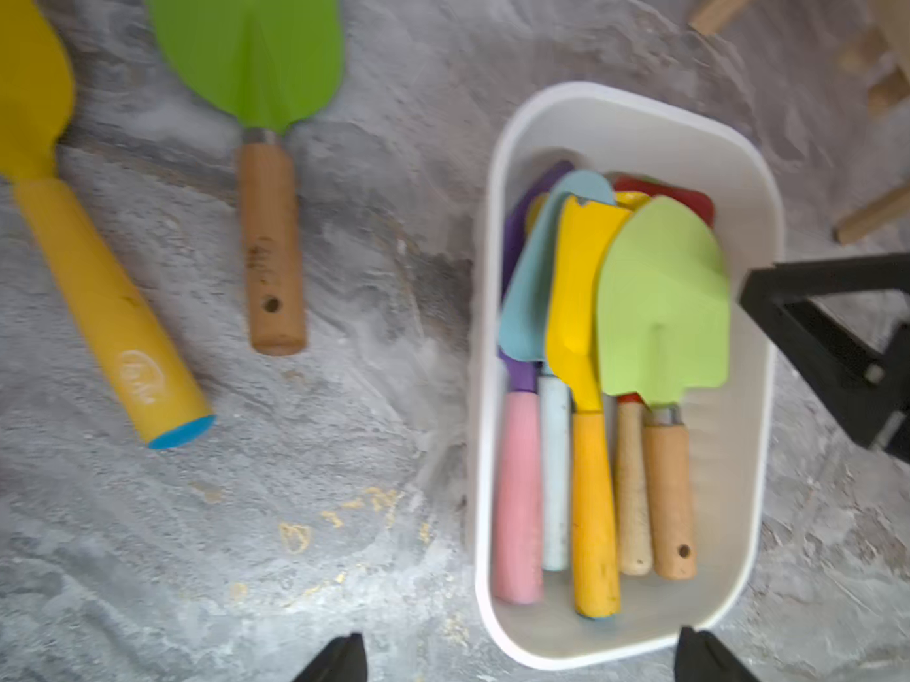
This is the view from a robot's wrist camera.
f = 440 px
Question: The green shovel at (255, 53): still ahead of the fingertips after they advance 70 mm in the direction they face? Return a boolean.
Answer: true

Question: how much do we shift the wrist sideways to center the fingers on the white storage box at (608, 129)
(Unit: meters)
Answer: right 0.039 m

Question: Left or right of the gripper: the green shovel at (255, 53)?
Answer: left

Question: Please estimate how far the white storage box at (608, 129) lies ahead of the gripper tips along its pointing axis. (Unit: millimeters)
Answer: 162 mm

